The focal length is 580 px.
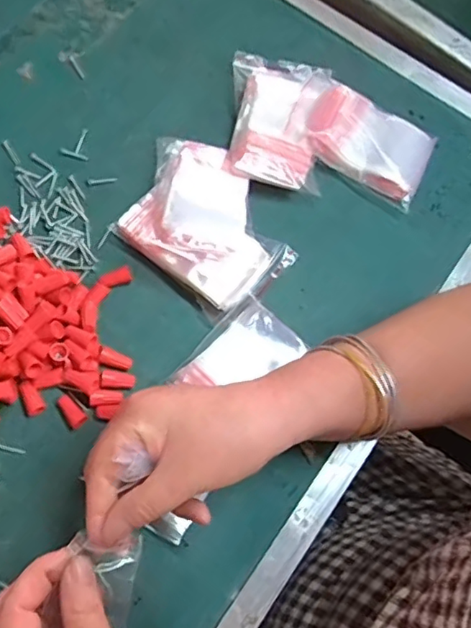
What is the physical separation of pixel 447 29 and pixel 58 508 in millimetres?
471

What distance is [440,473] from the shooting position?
51.0cm

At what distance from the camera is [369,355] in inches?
13.42

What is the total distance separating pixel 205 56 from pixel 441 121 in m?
0.196

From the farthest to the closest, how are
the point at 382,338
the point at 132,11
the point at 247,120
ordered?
1. the point at 132,11
2. the point at 247,120
3. the point at 382,338

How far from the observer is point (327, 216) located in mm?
434

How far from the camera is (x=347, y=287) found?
16.74 inches

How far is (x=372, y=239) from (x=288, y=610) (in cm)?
27.4

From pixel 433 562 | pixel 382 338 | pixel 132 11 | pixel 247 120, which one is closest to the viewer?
pixel 433 562

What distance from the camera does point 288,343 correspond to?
1.313ft

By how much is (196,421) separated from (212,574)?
0.125 meters

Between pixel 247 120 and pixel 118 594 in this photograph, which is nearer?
pixel 118 594

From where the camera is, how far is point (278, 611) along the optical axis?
41.4 centimetres

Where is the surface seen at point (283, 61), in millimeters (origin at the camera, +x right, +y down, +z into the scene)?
(36, -200, 472)

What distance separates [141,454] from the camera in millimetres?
293

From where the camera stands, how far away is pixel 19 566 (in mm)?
340

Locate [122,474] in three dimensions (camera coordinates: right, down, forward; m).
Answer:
(-0.059, 0.084, 0.294)

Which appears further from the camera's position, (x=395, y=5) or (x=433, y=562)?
(x=395, y=5)

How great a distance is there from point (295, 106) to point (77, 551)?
0.340 meters

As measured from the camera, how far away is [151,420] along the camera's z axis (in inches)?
11.60

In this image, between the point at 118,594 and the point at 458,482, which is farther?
the point at 458,482

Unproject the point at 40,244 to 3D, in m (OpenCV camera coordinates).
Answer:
(-0.139, -0.049, 0.400)

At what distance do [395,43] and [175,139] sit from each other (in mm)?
207
